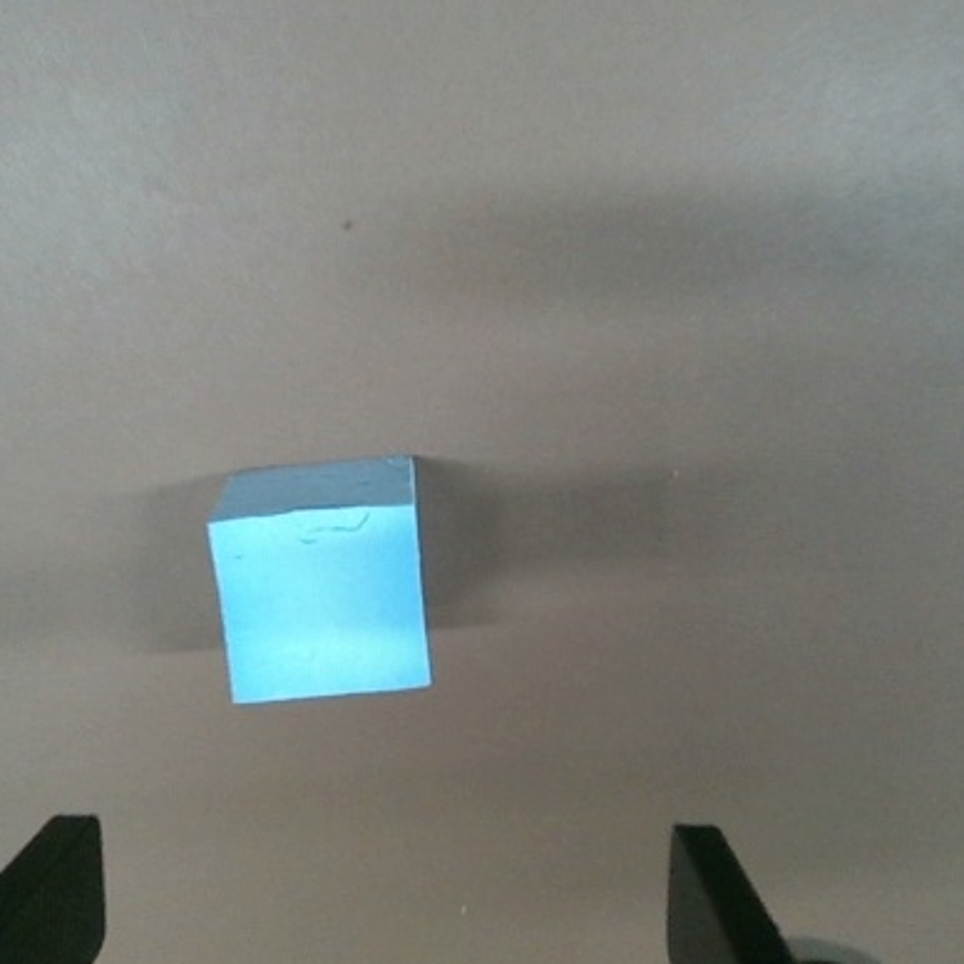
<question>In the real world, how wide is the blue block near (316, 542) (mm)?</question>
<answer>59 mm.</answer>
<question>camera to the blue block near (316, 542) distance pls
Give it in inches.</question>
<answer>11.0 in.</answer>
